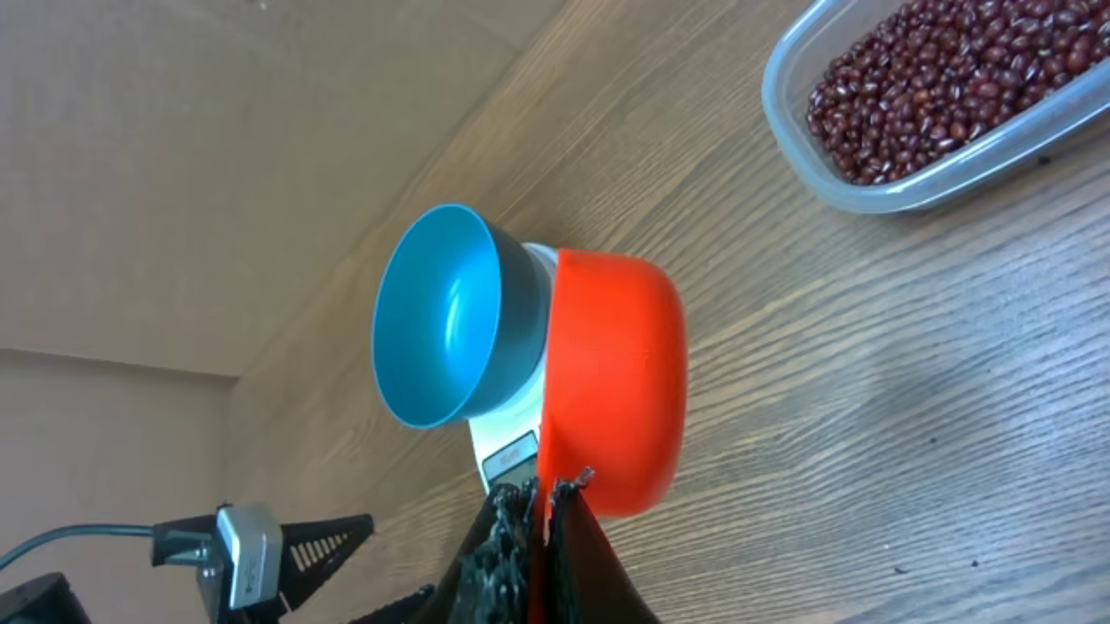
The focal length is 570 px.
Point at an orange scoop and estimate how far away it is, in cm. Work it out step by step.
Location: (614, 390)
Edges: (546, 379), (686, 390)
Size in the image = √((686 − 546)² + (390 − 379)²) = 140 px
True size ≈ 2.8 cm
Distance from the camera = focal length × true size ÷ size in the image = 570 × 2.8 ÷ 140 = 11.4 cm
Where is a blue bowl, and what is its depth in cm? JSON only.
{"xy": [463, 293], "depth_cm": 48.5}
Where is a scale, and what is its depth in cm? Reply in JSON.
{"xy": [503, 427], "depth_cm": 45.4}
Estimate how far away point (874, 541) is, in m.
0.280
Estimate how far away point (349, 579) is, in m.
0.621
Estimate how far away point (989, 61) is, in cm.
24.3
